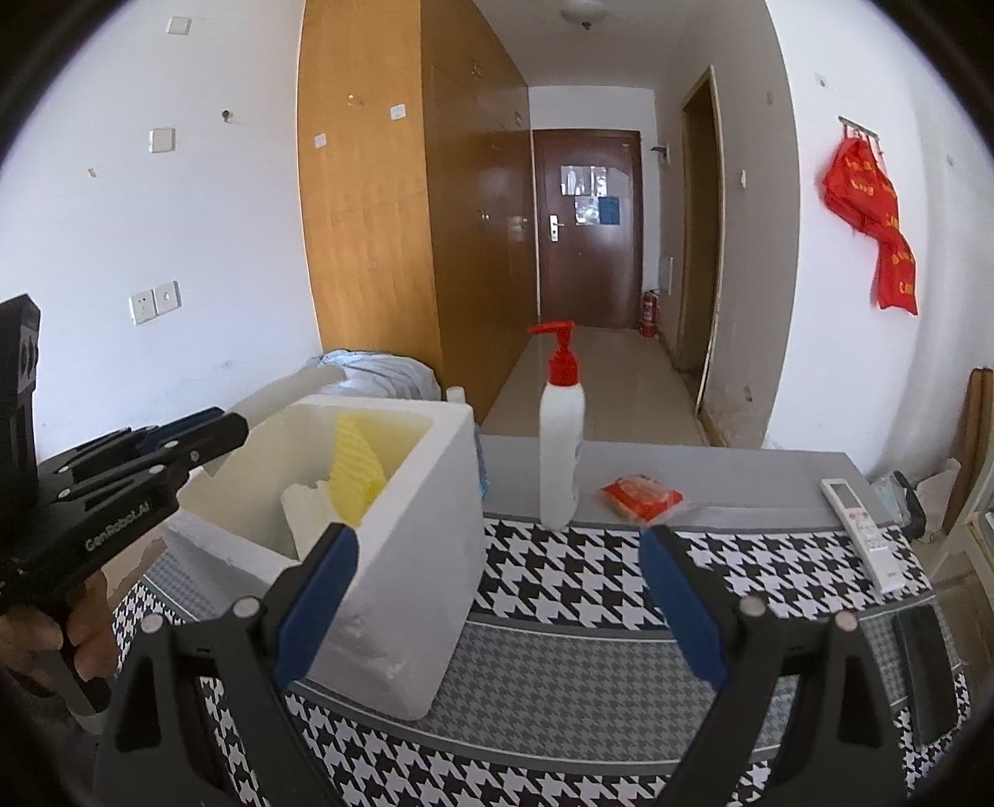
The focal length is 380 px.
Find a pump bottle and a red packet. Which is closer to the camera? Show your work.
Pump bottle: pixel (561, 447), depth ≈ 32.4 cm
Red packet: pixel (642, 497), depth ≈ 36.6 cm
Compare the depths: 32.4 < 36.6
Answer: pump bottle
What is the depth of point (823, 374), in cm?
98.1
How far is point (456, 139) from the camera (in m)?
1.293
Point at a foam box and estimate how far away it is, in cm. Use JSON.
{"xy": [398, 590], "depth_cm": 16.6}
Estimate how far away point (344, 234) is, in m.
1.281
